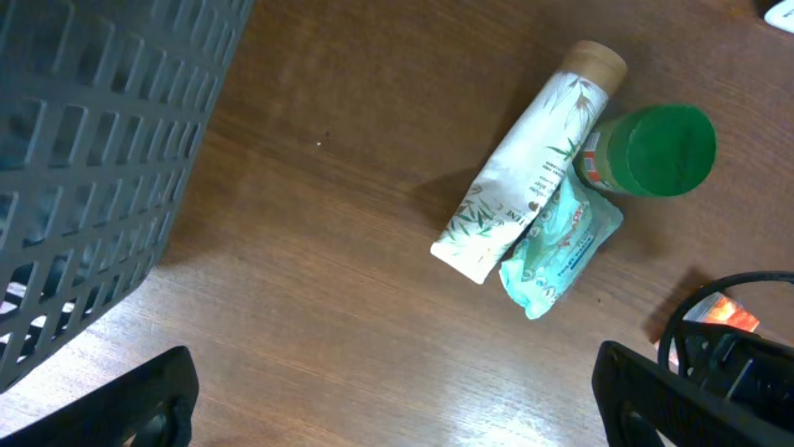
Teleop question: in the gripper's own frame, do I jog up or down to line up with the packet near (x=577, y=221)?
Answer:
down
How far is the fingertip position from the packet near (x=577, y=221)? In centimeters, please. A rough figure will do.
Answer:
27cm
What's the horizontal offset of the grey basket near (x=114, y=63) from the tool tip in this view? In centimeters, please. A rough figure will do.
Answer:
12cm to the left
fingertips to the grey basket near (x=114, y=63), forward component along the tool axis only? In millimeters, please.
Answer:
118mm
